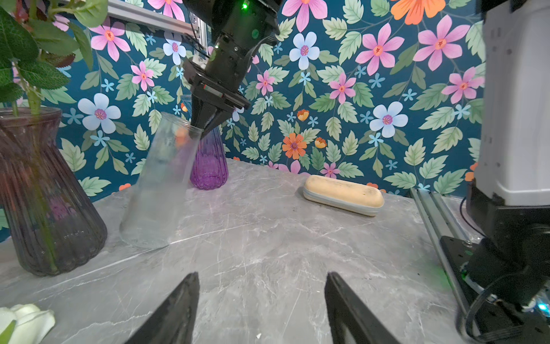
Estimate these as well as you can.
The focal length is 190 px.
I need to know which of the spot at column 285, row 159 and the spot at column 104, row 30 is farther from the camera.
The spot at column 285, row 159.
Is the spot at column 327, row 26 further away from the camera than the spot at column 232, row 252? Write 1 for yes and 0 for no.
1
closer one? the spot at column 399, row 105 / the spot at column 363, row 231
The spot at column 363, row 231.
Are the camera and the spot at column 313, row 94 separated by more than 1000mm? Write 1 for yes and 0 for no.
0
